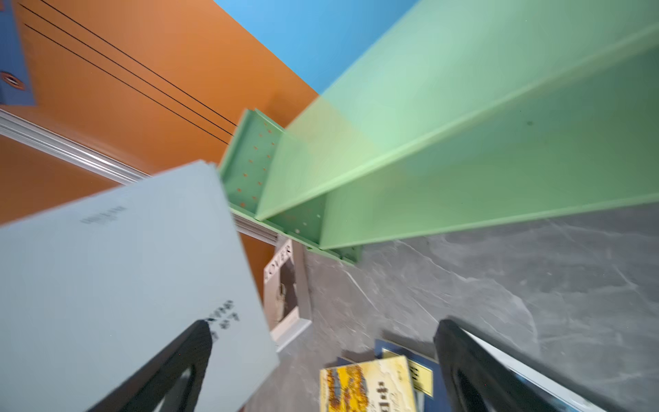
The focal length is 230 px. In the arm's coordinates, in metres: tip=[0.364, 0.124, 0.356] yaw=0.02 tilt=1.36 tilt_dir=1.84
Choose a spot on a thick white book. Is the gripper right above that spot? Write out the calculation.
Thick white book: at (124, 267)
Going straight down, the gripper lands at: (555, 395)
Offset right in the image ≈ -0.157 m
Offset up in the image ≈ 0.068 m
Image right, in the arm's axes = (cos(yaw), sin(yaw)) = (cos(0.02), sin(0.02)) = (1.000, 0.020)
Image up, in the arm's axes = (-sin(yaw), cos(yaw)) = (-0.020, 1.000)
Move = offset right · image right + offset up · image up = -0.157 · (1.000, 0.020) + 0.068 · (-0.020, 1.000) = (-0.158, 0.065) m
Goal = tip + move = (0.364, 0.124) + (-0.158, 0.065) = (0.206, 0.189) m
Distance to move = √((-0.158)² + 0.065²) = 0.171 m
Lined up (within 0.02 m)? 0.171 ≥ 0.02, so no
